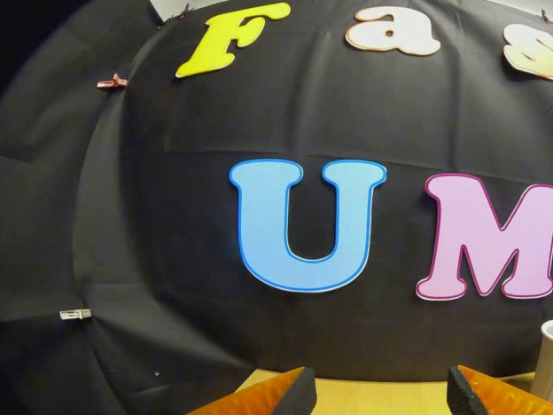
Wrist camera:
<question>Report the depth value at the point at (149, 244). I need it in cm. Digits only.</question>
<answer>65.5</answer>
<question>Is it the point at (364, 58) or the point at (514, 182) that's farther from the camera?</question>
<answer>point at (364, 58)</answer>
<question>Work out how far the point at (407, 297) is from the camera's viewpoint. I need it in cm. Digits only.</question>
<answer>48.3</answer>
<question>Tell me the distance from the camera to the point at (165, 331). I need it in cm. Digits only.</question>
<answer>63.0</answer>
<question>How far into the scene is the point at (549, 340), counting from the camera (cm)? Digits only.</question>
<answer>27.9</answer>
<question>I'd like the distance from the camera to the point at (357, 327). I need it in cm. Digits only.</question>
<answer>51.5</answer>
